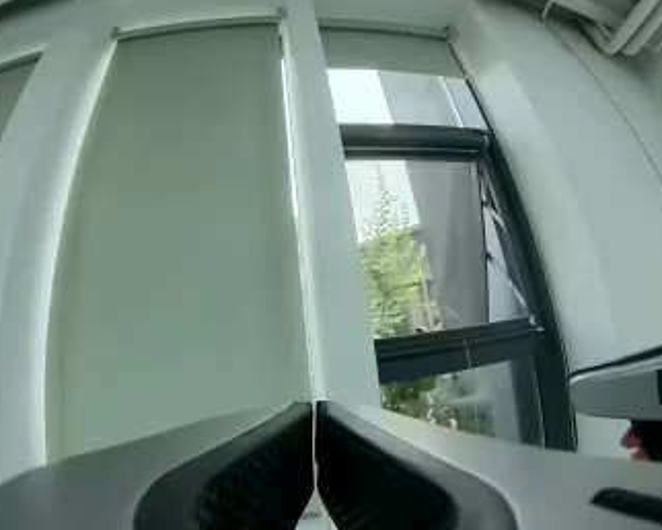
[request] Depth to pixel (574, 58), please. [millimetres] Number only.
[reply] 1322
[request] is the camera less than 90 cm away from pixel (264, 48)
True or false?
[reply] False
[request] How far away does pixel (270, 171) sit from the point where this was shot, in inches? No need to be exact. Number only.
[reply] 40
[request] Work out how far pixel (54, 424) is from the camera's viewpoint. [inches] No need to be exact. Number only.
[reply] 27
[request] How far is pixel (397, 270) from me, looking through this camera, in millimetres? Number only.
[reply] 1201
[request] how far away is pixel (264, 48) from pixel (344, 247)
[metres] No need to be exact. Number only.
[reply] 1.07
